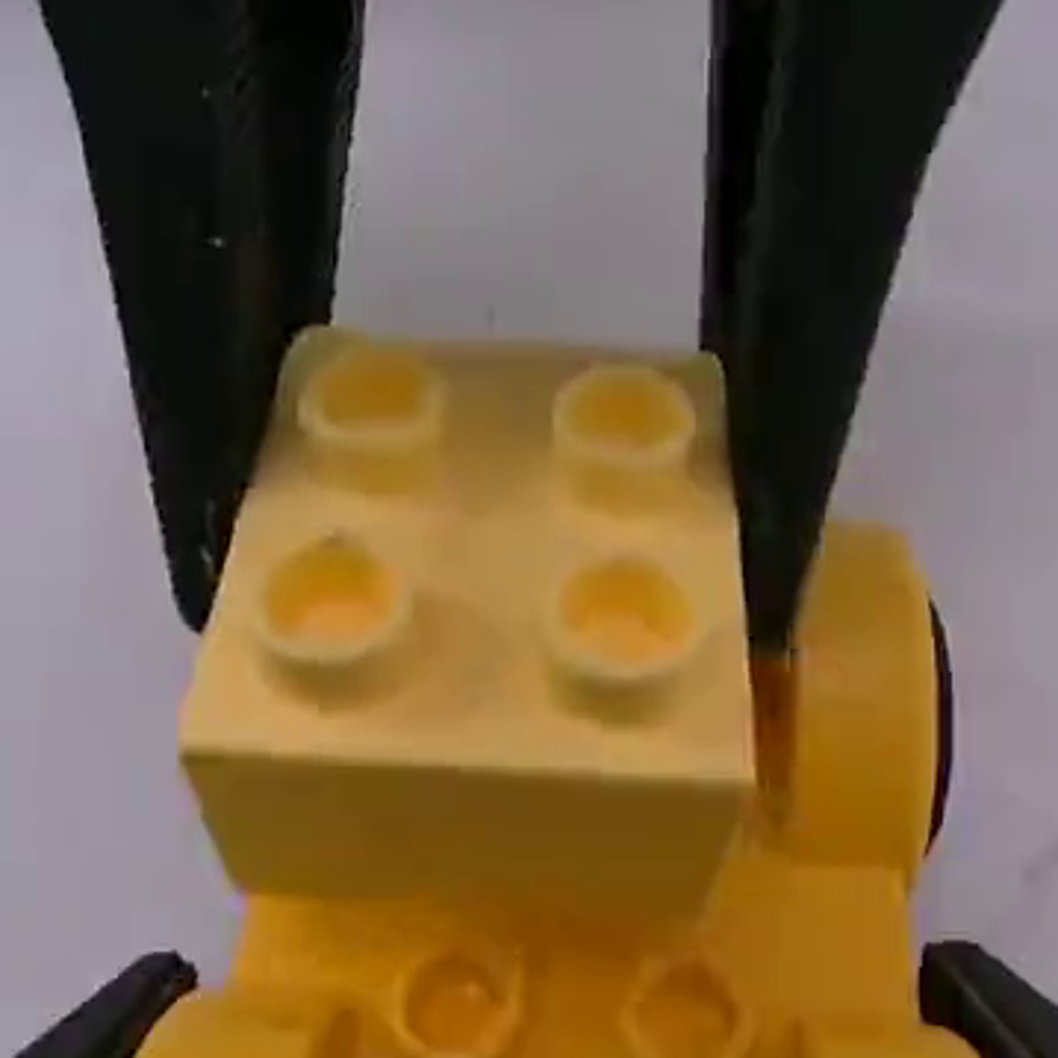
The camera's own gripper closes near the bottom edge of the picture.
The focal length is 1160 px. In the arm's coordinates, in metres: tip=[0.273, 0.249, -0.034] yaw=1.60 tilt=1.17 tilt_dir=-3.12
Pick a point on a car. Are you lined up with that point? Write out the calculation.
Car: at (573, 979)
Where the gripper would land if lowered vertically: (566, 1015)
Gap right in the picture ≈ 0.000 m
Gap up in the picture ≈ -0.002 m
Picture right, in the arm's axes = (cos(yaw), sin(yaw)) = (cos(1.60), sin(1.60)) = (-0.029, 1.000)
Picture up, in the arm's axes = (-sin(yaw), cos(yaw)) = (-1.000, -0.029)
Move = gap right × picture right + gap up × picture up = 0.000 × (-0.029, 1.000) + (-0.002) × (-1.000, -0.029) = (0.002, 0.000) m
New position = tip + move = (0.273, 0.249) + (0.002, 0.000) = (0.275, 0.249) m
Length of the move = √(0.002² + 0.000²) = 0.002 m
Lined up (within 0.02 m)? 0.002 < 0.02, so yes
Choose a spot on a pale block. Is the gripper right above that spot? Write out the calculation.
Pale block: at (484, 534)
Where the gripper would land if lowered vertically: (566, 1015)
Gap right in the picture ≈ -0.006 m
Gap up in the picture ≈ 0.016 m
Picture right, in the arm's axes = (cos(yaw), sin(yaw)) = (cos(1.60), sin(1.60)) = (-0.029, 1.000)
Picture up, in the arm's axes = (-sin(yaw), cos(yaw)) = (-1.000, -0.029)
Move = gap right × picture right + gap up × picture up = -0.006 × (-0.029, 1.000) + 0.016 × (-1.000, -0.029) = (-0.016, -0.006) m
New position = tip + move = (0.273, 0.249) + (-0.016, -0.006) = (0.257, 0.243) m
Length of the move = √((-0.016)² + (-0.006)²) = 0.017 m
Lined up (within 0.02 m)? 0.017 < 0.02, so yes
